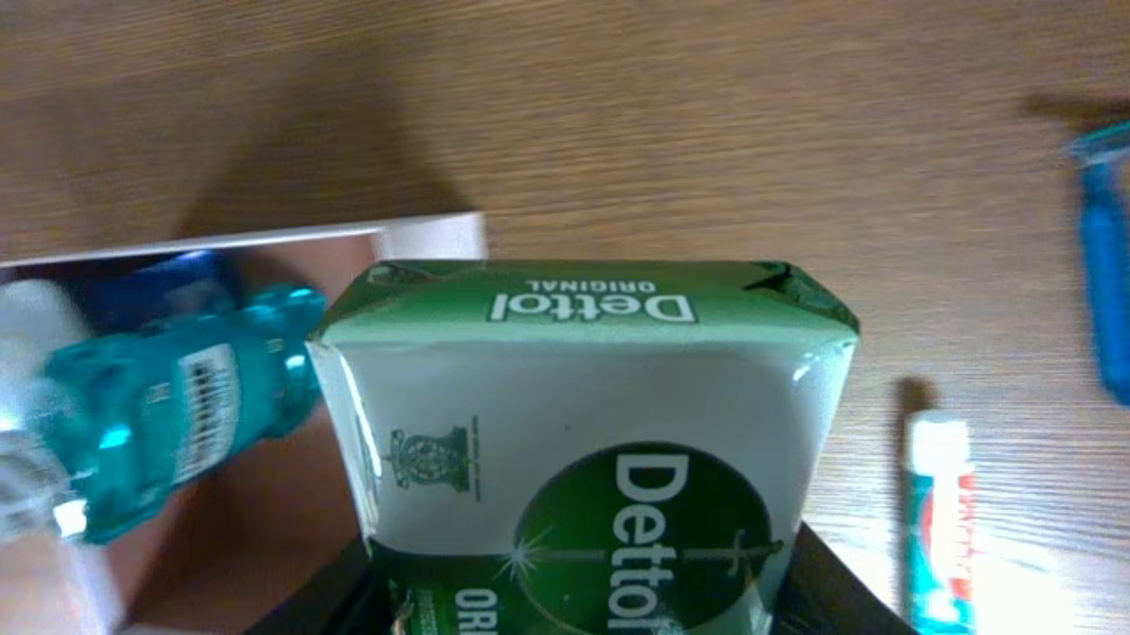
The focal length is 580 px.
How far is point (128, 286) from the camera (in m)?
0.258
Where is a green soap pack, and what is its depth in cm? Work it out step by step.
Pixel: (583, 404)
Edge pixels: (341, 448), (820, 448)
Apparent span = 820 - 341 = 479 px
Physical span: about 5.0 cm
Distance from the camera = focal length * physical span / apparent span = 580 * 5.0 / 479 = 6.1 cm
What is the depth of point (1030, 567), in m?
0.263
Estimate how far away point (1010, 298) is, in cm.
24.0
